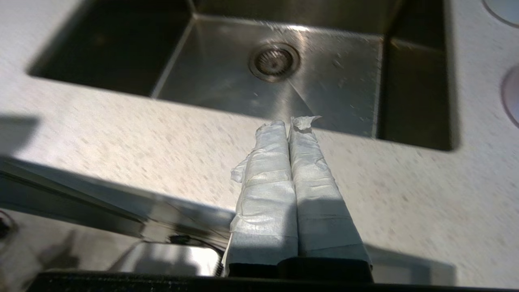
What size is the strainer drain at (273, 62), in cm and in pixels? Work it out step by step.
Actual span ≈ 11.4 cm
Opposite edges: (249, 62), (298, 62)
Apparent span = 298 − 249 = 49 px
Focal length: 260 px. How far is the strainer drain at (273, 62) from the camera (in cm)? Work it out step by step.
Depth = focal length × actual span / apparent span = 260 × 11.4 / 49 = 60.5 cm
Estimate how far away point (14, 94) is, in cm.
31.8
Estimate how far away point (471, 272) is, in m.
0.201
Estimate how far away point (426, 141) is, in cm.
30.8
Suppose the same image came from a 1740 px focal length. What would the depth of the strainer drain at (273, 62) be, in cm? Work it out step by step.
Depth = focal length × actual span / apparent span = 1740 × 11.4 / 49 = 404.8 cm
